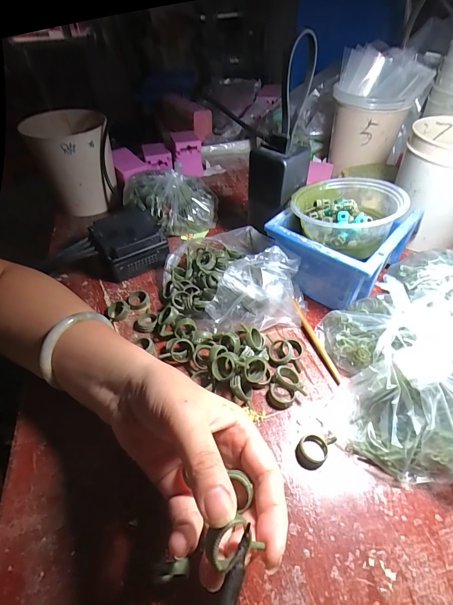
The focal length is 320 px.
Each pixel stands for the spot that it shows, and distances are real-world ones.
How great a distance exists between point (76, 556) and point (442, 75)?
71.9 cm

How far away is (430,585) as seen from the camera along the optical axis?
0.661 feet

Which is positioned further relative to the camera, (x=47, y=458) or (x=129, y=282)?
(x=129, y=282)

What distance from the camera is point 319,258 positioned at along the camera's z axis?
0.323 m

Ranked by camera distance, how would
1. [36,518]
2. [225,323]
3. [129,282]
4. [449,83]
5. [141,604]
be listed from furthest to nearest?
[449,83] > [129,282] > [225,323] > [36,518] > [141,604]

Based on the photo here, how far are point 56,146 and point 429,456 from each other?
523 millimetres

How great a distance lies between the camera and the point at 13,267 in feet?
1.024

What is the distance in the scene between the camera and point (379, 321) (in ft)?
0.960

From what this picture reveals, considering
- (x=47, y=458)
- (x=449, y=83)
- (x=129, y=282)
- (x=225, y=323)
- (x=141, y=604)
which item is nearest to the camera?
(x=141, y=604)

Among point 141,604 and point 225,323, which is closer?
point 141,604

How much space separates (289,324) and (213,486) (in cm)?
21.5

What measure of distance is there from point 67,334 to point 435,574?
0.308 m

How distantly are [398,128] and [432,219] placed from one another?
0.211 meters

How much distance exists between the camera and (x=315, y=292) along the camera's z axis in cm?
36.5

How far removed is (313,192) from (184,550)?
35.9 cm

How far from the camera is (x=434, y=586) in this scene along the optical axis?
201 millimetres

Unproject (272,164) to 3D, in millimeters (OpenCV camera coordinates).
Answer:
(51, -151, 349)

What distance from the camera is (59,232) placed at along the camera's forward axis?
0.470m

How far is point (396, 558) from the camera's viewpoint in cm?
21.1

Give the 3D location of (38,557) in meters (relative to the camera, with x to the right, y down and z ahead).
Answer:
(-0.126, 0.171, 0.213)

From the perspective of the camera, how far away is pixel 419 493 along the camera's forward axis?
9.29 inches

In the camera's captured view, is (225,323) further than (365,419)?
Yes

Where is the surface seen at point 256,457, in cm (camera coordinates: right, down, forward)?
(1.9, 9.9, 20.2)
